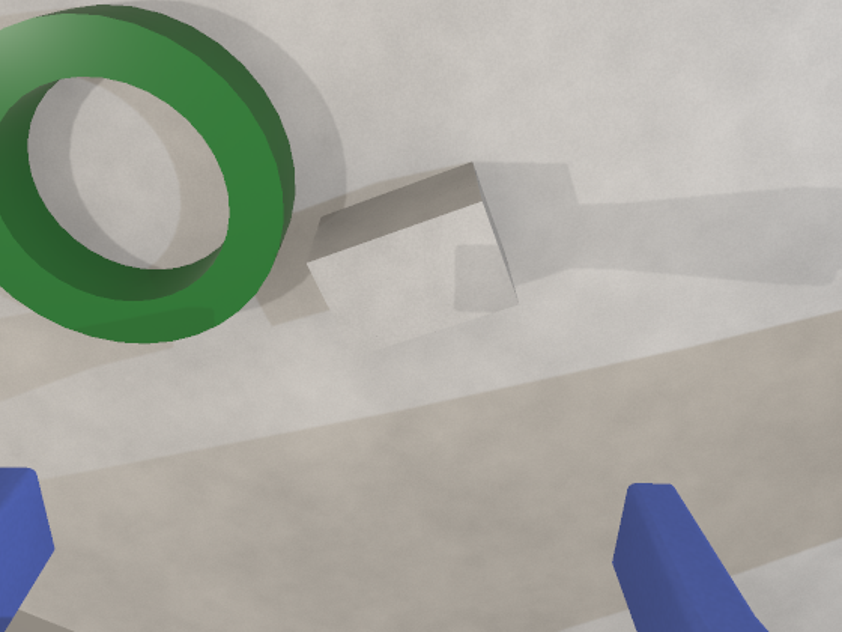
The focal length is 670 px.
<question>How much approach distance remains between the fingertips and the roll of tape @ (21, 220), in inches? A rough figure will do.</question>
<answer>5 inches forward.</answer>
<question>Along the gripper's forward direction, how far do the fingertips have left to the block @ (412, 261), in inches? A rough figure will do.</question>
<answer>About 4 inches.</answer>
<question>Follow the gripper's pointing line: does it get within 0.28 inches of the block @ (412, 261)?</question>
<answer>no</answer>
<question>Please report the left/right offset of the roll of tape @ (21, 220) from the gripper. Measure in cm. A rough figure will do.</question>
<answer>12 centimeters to the left, approximately.</answer>
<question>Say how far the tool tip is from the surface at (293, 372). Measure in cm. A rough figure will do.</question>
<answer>About 16 centimeters straight-line.</answer>
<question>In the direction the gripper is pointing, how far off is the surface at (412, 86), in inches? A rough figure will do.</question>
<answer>5 inches ahead.</answer>
